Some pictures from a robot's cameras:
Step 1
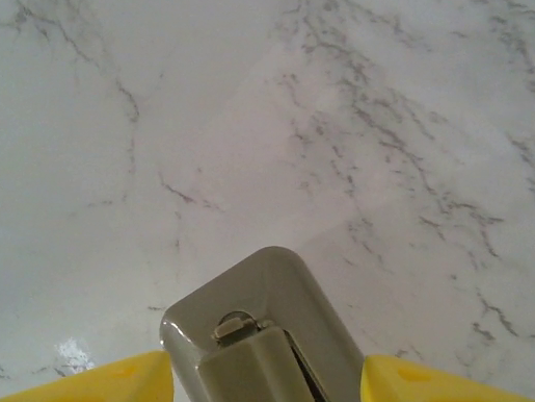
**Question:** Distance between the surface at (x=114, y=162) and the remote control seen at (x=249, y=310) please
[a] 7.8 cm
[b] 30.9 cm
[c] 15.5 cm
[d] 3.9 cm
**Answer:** [a] 7.8 cm

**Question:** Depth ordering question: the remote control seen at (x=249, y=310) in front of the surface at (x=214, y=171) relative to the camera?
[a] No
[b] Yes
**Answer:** [b] Yes

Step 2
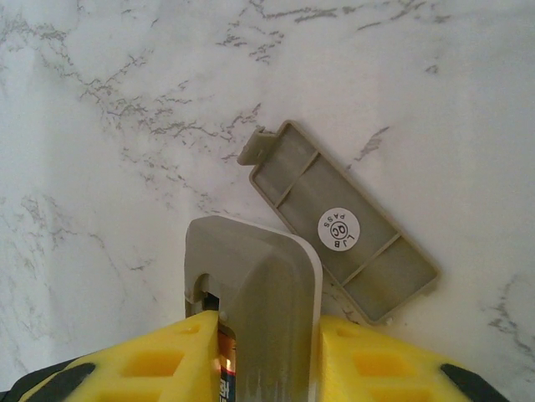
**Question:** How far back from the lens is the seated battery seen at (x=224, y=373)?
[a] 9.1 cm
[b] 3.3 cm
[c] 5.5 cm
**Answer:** [a] 9.1 cm

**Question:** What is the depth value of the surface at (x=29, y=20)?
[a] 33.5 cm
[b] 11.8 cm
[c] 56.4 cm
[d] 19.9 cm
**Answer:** [d] 19.9 cm

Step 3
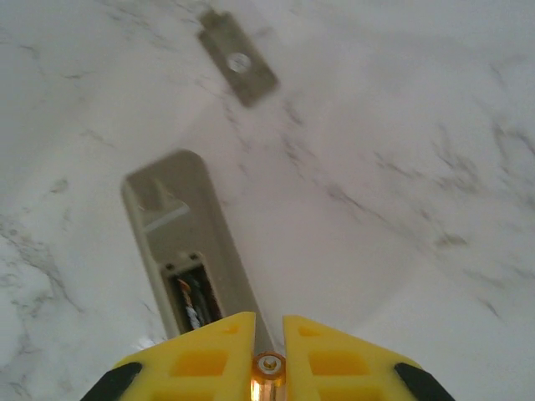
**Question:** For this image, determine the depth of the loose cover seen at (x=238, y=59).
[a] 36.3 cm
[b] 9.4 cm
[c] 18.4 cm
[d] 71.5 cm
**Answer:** [c] 18.4 cm

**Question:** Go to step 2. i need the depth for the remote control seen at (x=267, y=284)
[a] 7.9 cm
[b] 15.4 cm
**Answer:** [a] 7.9 cm

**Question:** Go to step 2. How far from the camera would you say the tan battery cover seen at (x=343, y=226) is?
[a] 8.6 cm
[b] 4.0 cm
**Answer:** [a] 8.6 cm

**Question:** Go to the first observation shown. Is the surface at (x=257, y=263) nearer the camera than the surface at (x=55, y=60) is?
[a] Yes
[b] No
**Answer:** [a] Yes

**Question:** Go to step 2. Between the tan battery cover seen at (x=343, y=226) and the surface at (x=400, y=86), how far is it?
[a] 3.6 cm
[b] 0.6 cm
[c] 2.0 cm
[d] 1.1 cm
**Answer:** [a] 3.6 cm

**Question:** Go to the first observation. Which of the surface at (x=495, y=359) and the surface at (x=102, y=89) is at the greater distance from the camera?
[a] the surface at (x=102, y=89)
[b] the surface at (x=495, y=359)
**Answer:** [a] the surface at (x=102, y=89)

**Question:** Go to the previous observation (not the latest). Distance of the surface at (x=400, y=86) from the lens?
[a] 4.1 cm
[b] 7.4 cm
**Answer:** [b] 7.4 cm

